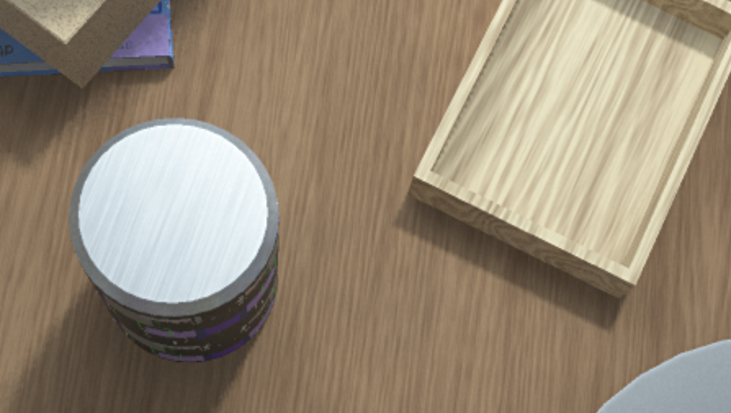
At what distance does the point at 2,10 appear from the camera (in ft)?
1.807

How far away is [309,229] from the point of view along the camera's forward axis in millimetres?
582

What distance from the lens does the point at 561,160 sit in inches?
23.47

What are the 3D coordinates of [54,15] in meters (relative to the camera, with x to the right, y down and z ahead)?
(-0.124, -0.076, 0.532)

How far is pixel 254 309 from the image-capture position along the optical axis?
51.2 cm

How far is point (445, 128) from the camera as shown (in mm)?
570

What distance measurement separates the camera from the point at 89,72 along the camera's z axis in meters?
0.571

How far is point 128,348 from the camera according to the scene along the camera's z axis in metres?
0.562

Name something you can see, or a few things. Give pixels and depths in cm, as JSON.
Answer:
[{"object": "tray", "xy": [583, 106], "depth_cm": 60.4}, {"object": "can", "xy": [179, 237], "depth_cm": 46.4}]

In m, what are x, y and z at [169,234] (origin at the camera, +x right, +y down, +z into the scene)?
(-0.069, 0.010, 0.464)

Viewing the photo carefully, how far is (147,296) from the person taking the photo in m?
0.457
